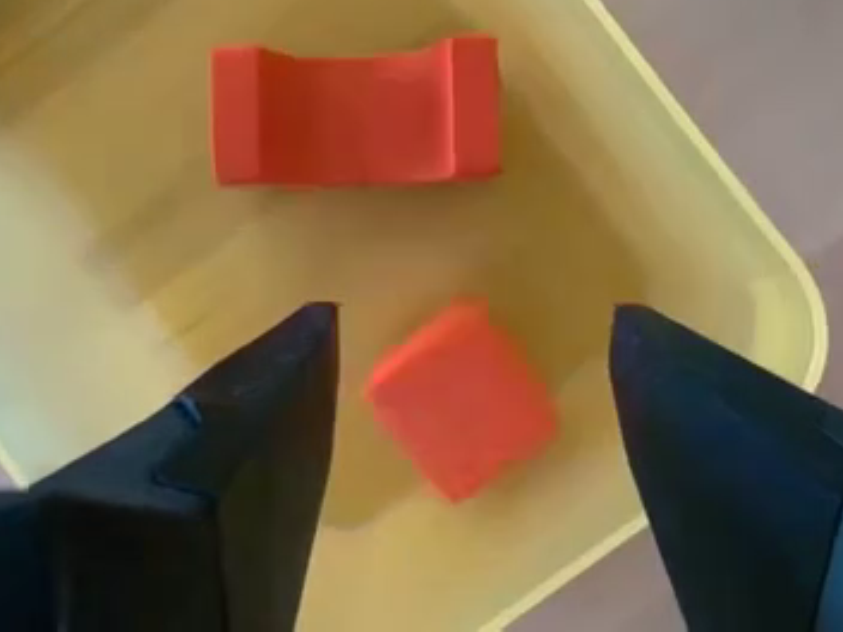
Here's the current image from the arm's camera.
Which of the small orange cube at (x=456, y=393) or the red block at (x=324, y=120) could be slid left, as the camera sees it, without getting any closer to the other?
The red block.

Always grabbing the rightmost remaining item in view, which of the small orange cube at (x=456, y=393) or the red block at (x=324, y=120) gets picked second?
The red block.

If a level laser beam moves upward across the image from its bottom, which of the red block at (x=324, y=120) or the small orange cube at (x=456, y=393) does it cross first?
The small orange cube.

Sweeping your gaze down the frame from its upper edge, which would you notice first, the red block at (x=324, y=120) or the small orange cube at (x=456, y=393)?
The red block.

